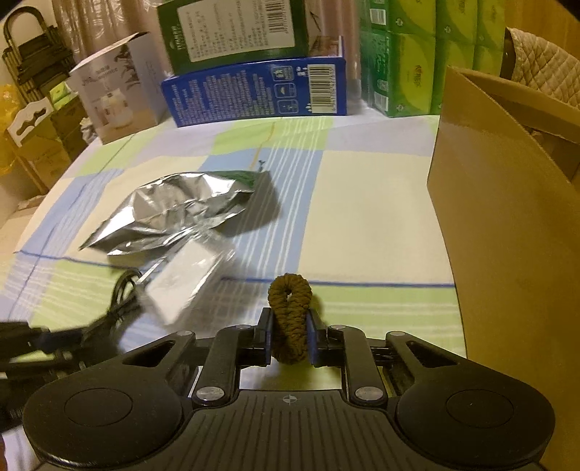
### Q: distance between the surface at (361, 245) and the surface at (222, 107)? Use a full sentence.
The direct distance between the surface at (361, 245) and the surface at (222, 107) works out to 0.301 m.

### Give me the depth of the surface at (472, 155). Use a full sentence.
The camera sees the surface at (472, 155) at a depth of 0.138 m.

### Could you check if the surface at (157, 271) is closer to the camera than 0.08 m?
nope

### How far is the surface at (405, 283) from where the picture was taken? Use a full sentence.
Looking through the camera, the surface at (405, 283) is about 0.187 m away.

